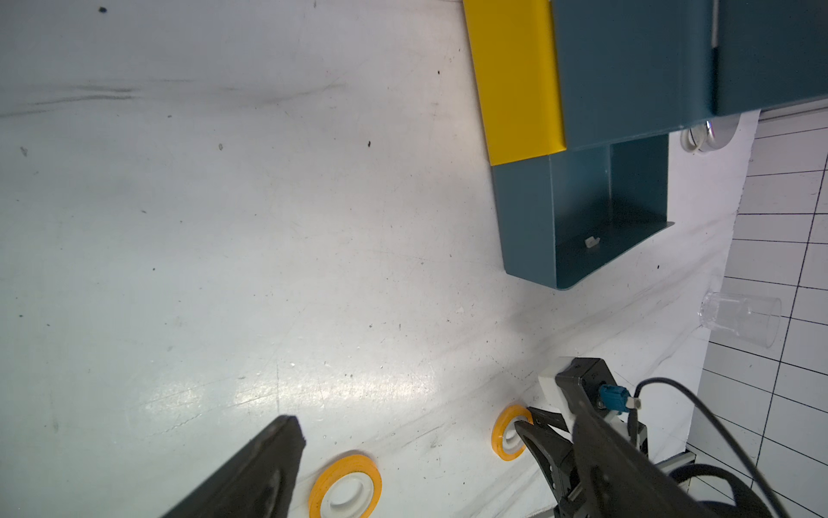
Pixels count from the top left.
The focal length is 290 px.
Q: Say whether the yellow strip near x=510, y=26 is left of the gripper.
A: no
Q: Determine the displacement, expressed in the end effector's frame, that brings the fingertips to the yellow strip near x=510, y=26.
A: right by 5.7 cm, up by 13.1 cm and forward by 17.7 cm
